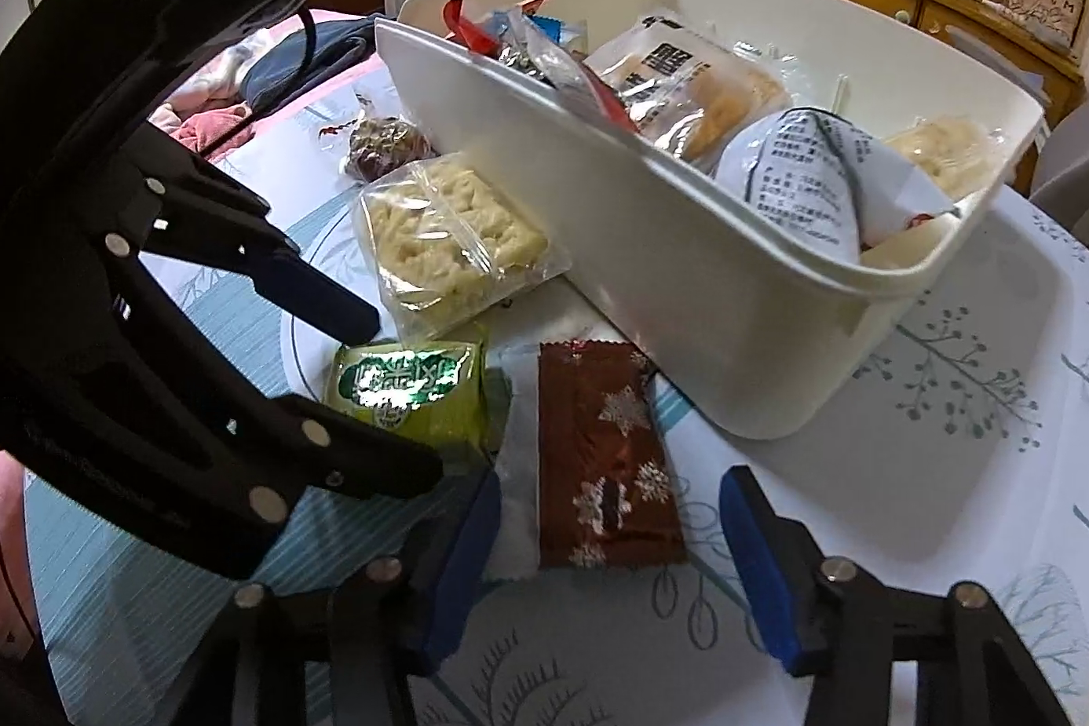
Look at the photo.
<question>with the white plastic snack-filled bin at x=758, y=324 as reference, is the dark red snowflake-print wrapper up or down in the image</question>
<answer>down</answer>
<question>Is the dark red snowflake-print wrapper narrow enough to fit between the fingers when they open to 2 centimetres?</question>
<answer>no</answer>
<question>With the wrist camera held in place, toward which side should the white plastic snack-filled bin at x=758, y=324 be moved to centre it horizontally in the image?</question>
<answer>left</answer>
